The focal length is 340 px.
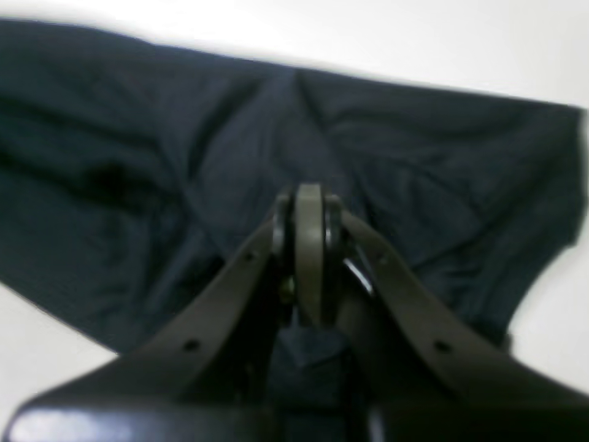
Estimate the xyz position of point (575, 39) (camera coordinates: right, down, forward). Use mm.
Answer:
(209, -135, 235)

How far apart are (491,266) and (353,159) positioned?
0.366 ft

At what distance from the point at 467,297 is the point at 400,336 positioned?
168 millimetres

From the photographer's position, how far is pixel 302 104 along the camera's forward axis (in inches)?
9.44

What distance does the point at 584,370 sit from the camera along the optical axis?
199 millimetres

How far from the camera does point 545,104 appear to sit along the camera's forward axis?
228 millimetres

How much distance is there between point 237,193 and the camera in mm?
236

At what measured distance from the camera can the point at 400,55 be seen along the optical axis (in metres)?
0.262

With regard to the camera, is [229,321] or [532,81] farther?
[532,81]

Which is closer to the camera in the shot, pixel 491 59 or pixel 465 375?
pixel 465 375

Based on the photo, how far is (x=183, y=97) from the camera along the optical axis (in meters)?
0.255

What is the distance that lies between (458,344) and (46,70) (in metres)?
0.332

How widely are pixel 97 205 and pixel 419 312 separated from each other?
10.05 inches

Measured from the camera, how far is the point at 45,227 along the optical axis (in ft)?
0.840

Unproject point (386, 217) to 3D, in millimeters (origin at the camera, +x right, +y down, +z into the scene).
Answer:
(61, -3, 219)

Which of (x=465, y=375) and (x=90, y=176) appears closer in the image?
(x=465, y=375)

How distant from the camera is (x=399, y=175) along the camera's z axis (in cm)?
22.2

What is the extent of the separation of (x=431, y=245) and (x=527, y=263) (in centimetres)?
6.5

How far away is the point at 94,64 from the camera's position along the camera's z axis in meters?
0.268

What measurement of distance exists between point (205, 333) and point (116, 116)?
24.7 cm

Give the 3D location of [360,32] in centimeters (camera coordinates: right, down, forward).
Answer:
(5.5, -15.5, 27.3)
